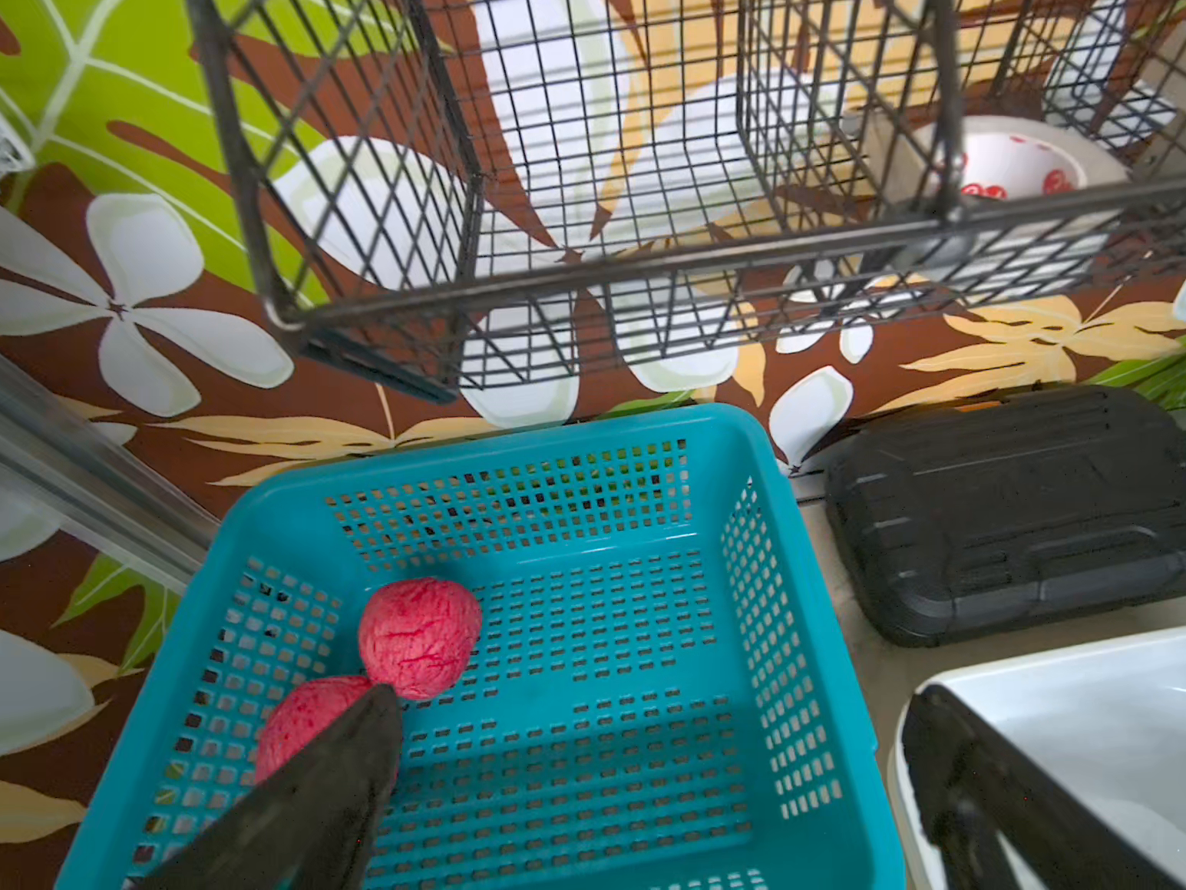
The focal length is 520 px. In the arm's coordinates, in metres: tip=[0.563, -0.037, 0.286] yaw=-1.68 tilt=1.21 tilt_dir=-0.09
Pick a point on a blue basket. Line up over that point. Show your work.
Blue basket: pixel (647, 744)
Where the gripper would land: (689, 858)
Gap right in the image ≈ -0.024 m
Gap up in the image ≈ 0.053 m
Image right, in the arm's axes = (cos(yaw), sin(yaw)) = (cos(-1.68), sin(-1.68)) = (-0.109, -0.994)
Image up, in the arm's axes = (-sin(yaw), cos(yaw)) = (0.994, -0.109)
Move = gap right × image right + gap up × image up = -0.024 × (-0.109, -0.994) + 0.053 × (0.994, -0.109) = (0.055, 0.018) m
New position = tip + move = (0.563, -0.037) + (0.055, 0.018) = (0.618, -0.019) m
Length of the move = √(0.055² + 0.018²) = 0.058 m
Already lined up (within 0.02 m)? 0.058 ≥ 0.02, so no
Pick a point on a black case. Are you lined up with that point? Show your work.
Black case: pixel (1031, 507)
Where the gripper would land: (689, 858)
Gap right in the image ≈ 0.227 m
Gap up in the image ≈ 0.158 m
Image right, in the arm's axes = (cos(yaw), sin(yaw)) = (cos(-1.68), sin(-1.68)) = (-0.109, -0.994)
Image up, in the arm's axes = (-sin(yaw), cos(yaw)) = (0.994, -0.109)
Move = gap right × image right + gap up × image up = 0.227 × (-0.109, -0.994) + 0.158 × (0.994, -0.109) = (0.132, -0.243) m
New position = tip + move = (0.563, -0.037) + (0.132, -0.243) = (0.695, -0.280) m
Length of the move = √(0.132² + (-0.243)²) = 0.277 m
Lined up (within 0.02 m)? 0.277 ≥ 0.02, so no
